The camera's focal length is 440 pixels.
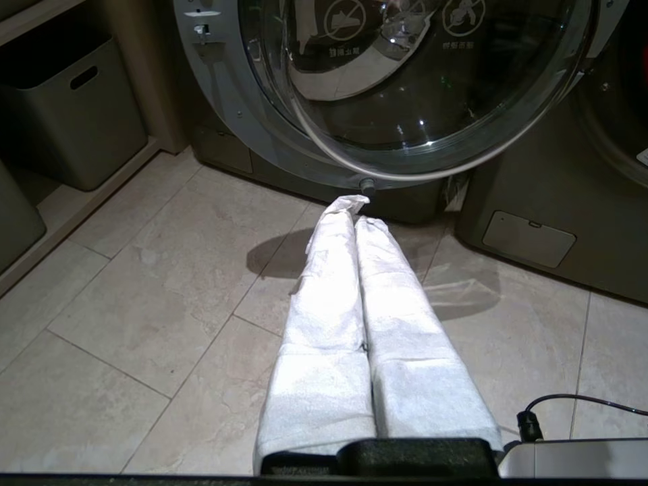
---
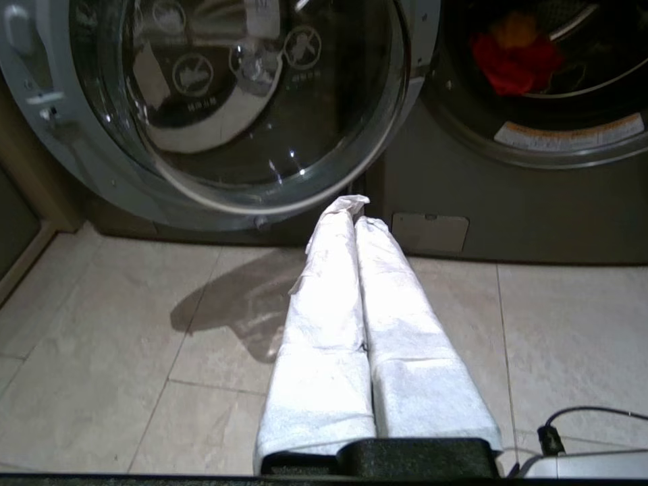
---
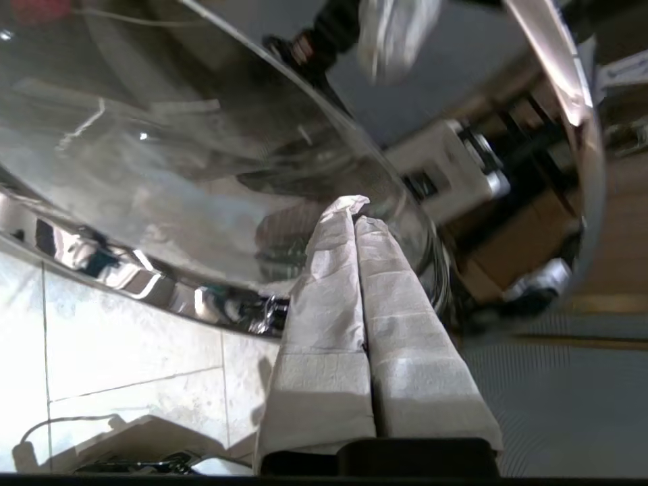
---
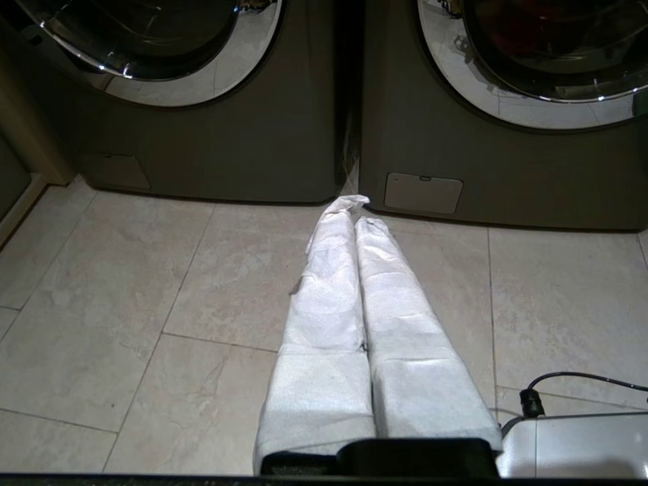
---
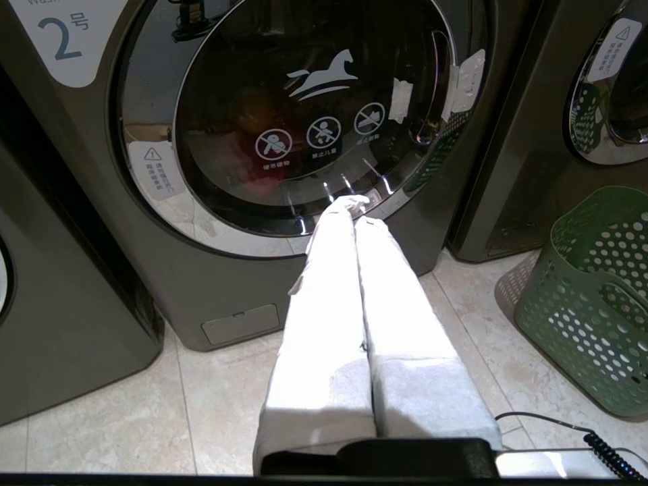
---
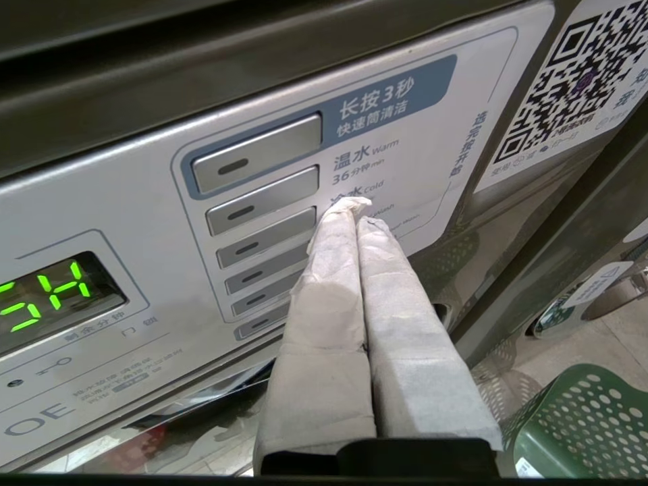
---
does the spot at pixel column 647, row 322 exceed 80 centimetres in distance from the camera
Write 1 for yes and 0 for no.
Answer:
1
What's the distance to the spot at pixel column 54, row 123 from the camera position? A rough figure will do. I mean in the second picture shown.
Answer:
49 centimetres
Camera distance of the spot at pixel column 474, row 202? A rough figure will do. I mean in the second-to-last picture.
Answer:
99 centimetres
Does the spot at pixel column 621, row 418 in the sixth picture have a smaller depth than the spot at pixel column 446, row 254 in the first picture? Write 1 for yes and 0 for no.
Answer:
1
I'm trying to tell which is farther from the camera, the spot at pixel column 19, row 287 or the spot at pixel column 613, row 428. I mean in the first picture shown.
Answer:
The spot at pixel column 19, row 287
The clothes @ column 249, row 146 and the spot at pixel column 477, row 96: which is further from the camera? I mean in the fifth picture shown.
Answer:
The spot at pixel column 477, row 96
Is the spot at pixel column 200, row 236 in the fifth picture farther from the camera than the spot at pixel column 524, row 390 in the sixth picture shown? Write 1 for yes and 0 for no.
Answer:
0
